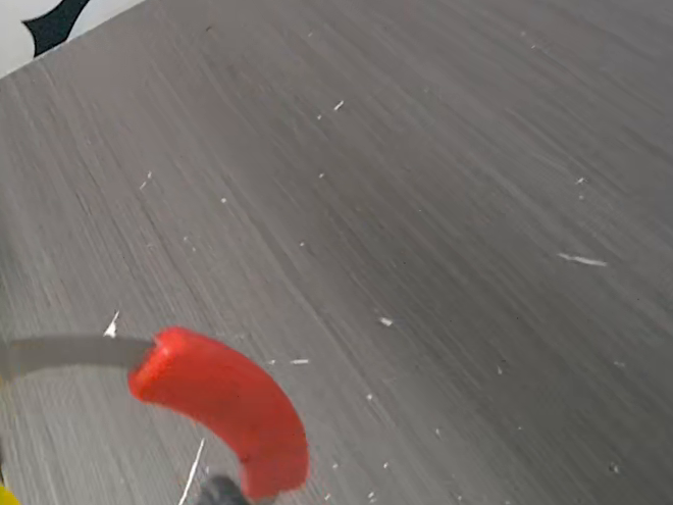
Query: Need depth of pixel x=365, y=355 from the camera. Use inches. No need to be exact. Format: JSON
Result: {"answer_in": 18}
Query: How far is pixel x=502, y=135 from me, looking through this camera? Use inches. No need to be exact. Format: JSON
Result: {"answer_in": 22}
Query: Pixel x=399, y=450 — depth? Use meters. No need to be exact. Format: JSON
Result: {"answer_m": 0.44}
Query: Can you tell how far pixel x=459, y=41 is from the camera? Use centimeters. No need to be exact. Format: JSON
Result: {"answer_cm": 61}
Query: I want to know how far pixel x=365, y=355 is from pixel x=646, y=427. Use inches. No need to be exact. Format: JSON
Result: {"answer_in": 5}
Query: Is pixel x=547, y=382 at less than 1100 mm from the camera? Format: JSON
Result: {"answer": true}
